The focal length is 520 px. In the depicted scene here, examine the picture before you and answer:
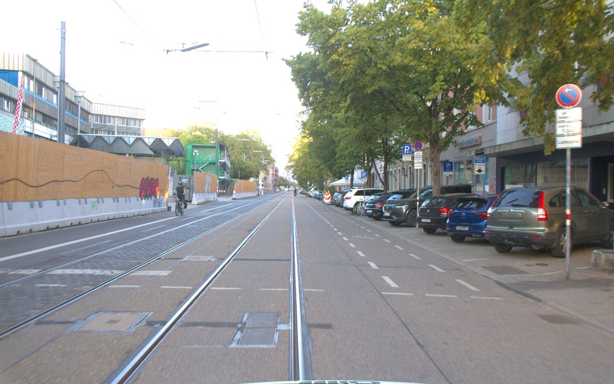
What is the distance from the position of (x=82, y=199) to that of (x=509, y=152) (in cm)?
1877

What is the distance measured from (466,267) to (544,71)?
488cm

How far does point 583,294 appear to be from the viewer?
8.32 metres

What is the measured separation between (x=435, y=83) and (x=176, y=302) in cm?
1610

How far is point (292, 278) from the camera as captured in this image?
896 cm

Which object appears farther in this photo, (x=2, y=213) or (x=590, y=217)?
(x=2, y=213)

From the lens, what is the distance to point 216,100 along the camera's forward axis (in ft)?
131

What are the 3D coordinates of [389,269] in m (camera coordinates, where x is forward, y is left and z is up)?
(10.63, -1.59, -1.58)

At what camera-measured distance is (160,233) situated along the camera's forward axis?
17.3 m

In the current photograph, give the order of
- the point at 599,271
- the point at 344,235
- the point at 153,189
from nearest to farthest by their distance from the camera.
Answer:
the point at 599,271 → the point at 344,235 → the point at 153,189

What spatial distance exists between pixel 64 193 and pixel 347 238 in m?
11.1

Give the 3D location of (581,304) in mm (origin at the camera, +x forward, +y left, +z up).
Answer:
(7626, -3983, -1627)

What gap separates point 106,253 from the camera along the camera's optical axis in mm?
11844

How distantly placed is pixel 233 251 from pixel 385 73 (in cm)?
1058

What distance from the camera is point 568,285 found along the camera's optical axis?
914cm

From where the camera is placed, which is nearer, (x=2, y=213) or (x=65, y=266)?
(x=65, y=266)

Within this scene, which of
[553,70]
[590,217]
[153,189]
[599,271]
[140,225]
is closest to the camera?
[599,271]

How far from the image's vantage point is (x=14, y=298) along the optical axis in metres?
7.01

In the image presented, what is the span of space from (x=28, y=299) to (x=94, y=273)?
2.16 m

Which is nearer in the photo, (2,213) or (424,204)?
(2,213)

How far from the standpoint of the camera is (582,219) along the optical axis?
12.9 meters

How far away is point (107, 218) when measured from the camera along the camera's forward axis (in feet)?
78.5

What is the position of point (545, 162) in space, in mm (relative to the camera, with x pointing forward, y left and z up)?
(22517, -10179, 1091)
